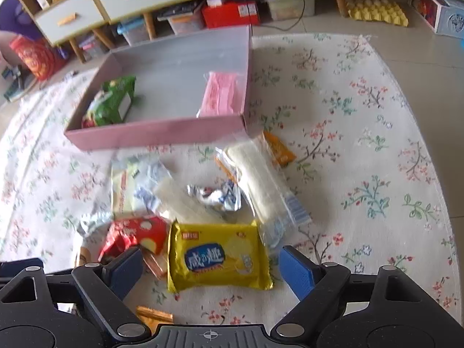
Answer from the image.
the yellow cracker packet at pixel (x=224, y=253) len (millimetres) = 83
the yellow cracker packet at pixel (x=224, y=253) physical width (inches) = 2
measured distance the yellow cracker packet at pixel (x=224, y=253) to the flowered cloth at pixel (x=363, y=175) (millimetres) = 158
